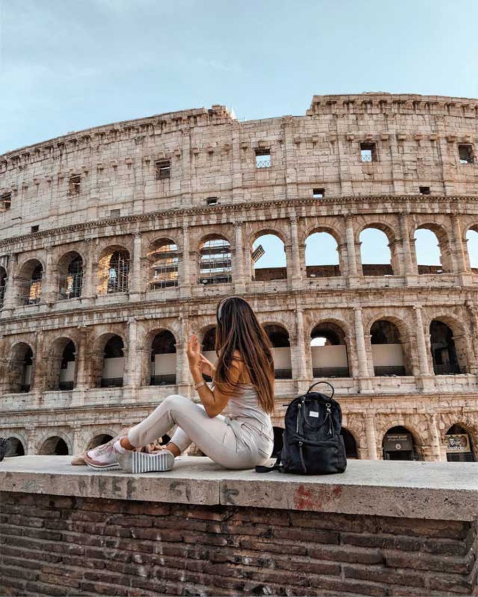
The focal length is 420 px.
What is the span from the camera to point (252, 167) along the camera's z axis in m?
19.5

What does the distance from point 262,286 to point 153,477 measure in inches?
578

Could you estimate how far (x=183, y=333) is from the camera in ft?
58.1

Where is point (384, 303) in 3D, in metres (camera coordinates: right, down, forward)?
(5.91, 0.18, 17.16)

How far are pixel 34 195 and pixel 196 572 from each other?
22711mm

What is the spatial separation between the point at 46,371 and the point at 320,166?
15.5 m

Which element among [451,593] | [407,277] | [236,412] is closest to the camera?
[451,593]

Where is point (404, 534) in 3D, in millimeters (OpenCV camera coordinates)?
(1099, 1571, 2818)

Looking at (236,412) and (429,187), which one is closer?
(236,412)

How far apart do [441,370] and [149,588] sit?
57.9 ft

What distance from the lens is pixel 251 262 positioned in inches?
732

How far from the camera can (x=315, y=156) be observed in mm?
19281

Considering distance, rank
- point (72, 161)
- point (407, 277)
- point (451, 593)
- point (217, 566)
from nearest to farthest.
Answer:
point (451, 593)
point (217, 566)
point (407, 277)
point (72, 161)

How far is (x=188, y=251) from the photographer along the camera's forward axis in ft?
61.8

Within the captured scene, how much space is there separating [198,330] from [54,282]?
25.8ft

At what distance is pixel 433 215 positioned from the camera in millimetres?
18469

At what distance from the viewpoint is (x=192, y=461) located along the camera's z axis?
180 inches

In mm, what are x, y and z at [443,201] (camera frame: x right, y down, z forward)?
(8862, -4205, 18391)

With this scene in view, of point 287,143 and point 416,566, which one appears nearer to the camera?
point 416,566

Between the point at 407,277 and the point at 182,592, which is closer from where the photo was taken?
the point at 182,592

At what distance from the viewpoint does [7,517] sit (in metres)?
4.01

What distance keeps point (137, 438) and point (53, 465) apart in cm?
156

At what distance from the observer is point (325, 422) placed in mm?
3477
